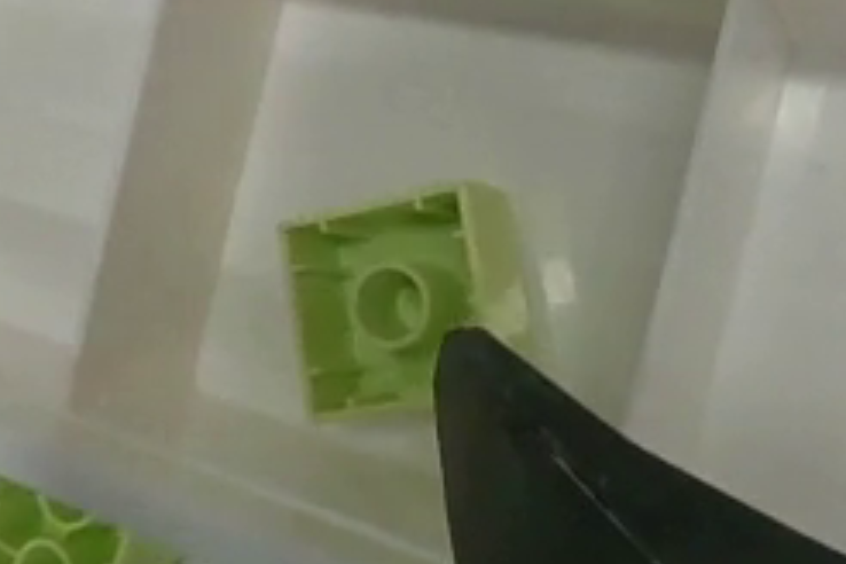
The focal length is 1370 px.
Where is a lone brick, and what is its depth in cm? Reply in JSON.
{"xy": [404, 290], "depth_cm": 20.8}
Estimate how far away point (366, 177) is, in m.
0.23
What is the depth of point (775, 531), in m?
0.09
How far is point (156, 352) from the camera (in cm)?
23.2
